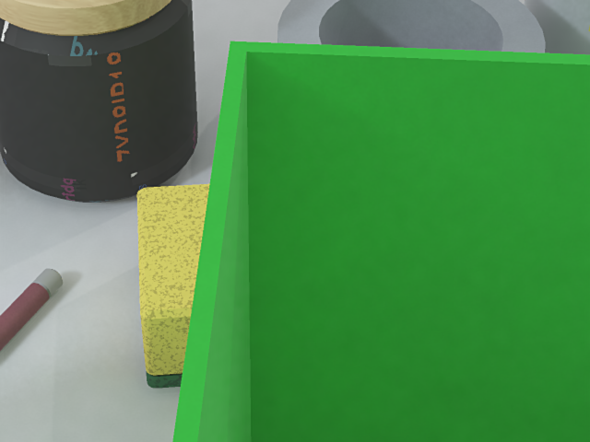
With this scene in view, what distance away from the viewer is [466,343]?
1.166 ft

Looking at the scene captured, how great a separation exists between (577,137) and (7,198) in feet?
0.905

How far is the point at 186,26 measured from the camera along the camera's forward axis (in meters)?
0.479

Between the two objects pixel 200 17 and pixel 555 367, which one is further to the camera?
pixel 200 17

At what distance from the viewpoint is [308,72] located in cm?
29.5

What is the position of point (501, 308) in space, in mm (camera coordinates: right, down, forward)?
(57, 24, 345)

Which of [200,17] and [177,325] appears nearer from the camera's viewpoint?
[177,325]

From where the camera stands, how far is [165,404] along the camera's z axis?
1.412ft

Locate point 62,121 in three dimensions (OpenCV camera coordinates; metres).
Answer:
(-0.088, -0.038, 0.472)

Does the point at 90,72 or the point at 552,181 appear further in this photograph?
the point at 90,72

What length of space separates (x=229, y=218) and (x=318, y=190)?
6.4cm

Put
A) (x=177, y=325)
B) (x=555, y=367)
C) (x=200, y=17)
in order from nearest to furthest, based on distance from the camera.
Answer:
(x=555, y=367) → (x=177, y=325) → (x=200, y=17)

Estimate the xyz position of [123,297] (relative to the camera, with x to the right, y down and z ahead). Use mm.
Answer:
(-64, 29, 468)

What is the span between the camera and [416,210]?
0.322 metres

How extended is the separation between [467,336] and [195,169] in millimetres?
200

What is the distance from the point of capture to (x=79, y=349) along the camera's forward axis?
448mm

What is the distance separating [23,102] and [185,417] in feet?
0.935

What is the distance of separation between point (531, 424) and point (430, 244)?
0.268 ft

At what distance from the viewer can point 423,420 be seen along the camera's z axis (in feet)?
1.245

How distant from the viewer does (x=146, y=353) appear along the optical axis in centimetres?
42.3

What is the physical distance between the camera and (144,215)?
1.460ft

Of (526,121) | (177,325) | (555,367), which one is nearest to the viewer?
(526,121)
